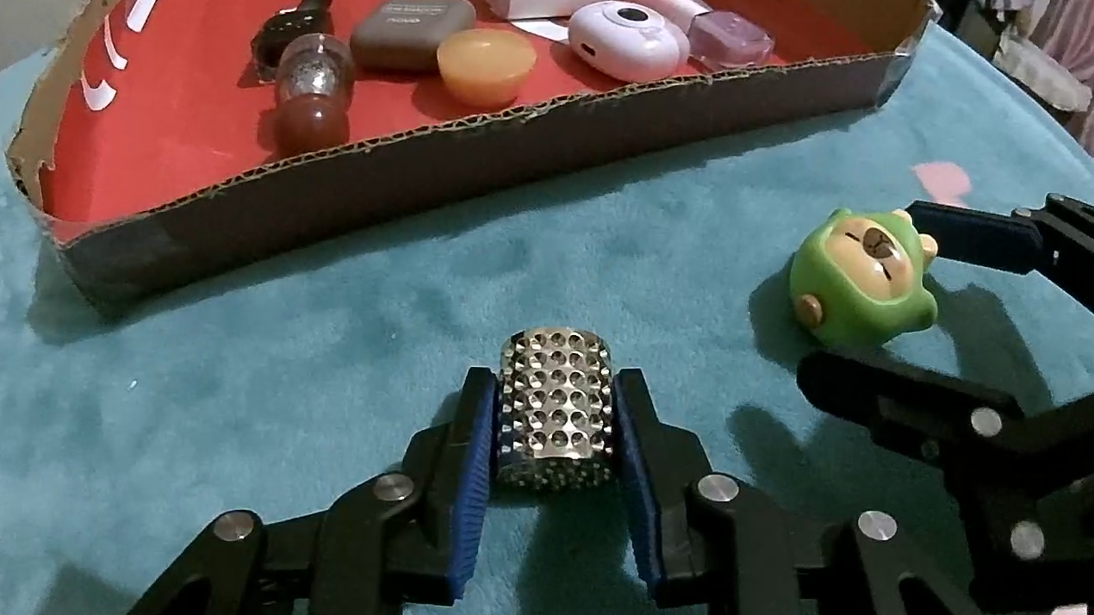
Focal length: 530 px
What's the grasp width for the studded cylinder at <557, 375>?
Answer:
2 centimetres
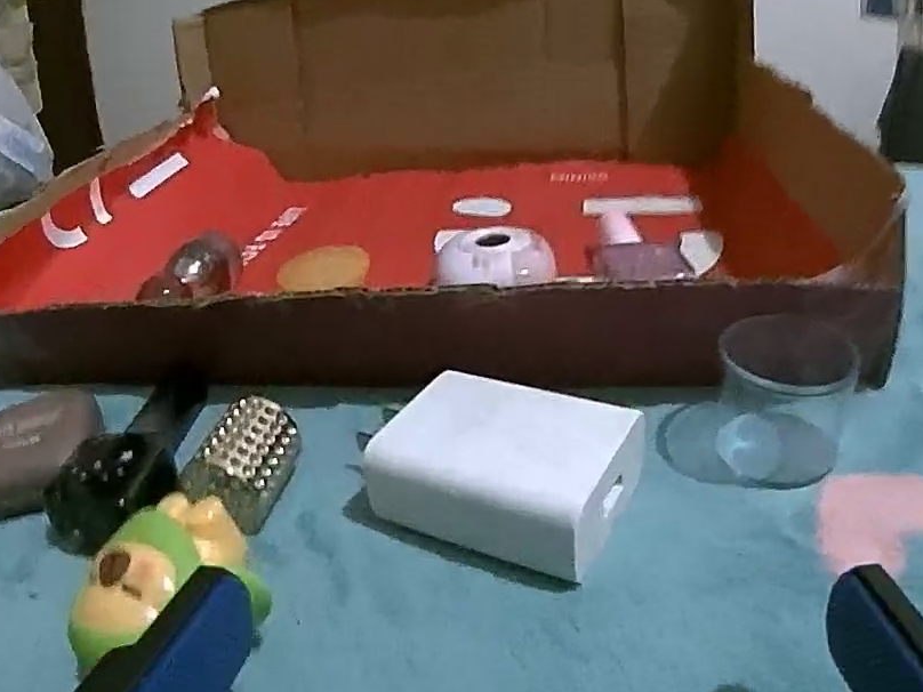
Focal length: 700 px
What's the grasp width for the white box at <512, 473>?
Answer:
4 centimetres
